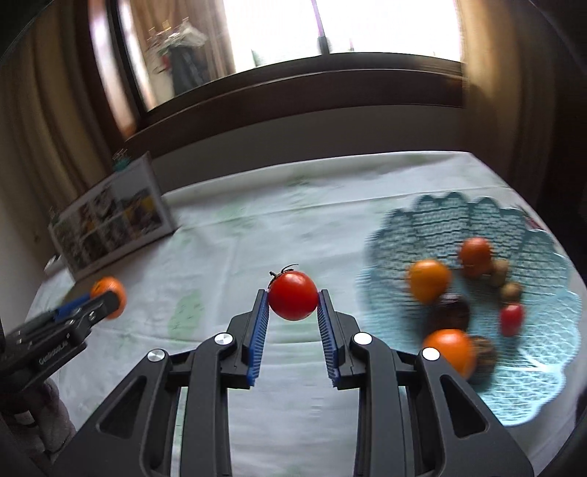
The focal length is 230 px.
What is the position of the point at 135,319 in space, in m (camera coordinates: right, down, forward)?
(-0.197, 0.099, 0.225)

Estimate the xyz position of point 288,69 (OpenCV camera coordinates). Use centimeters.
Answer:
(-0.8, -54.5, 56.7)

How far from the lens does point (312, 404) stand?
135 millimetres

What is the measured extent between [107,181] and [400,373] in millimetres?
441

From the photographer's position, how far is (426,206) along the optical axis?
19.1 centimetres

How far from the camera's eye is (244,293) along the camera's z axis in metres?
0.228

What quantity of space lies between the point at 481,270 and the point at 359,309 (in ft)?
0.413

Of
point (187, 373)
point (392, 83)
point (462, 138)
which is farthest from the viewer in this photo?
point (462, 138)

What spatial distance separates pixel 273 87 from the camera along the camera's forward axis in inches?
20.76

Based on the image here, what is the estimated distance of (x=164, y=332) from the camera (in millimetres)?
206

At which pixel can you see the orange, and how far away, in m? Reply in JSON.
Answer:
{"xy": [111, 283], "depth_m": 0.156}

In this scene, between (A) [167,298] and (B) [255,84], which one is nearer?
(A) [167,298]

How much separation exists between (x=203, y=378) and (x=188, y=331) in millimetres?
177

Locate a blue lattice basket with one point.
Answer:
(543, 382)

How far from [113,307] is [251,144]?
60.2 cm

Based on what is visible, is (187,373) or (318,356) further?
(318,356)

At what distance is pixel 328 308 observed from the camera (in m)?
0.099

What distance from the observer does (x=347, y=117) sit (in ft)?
1.883

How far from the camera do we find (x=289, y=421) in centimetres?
12.8

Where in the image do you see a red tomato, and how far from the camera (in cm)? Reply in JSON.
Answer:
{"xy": [292, 295], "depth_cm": 11.3}
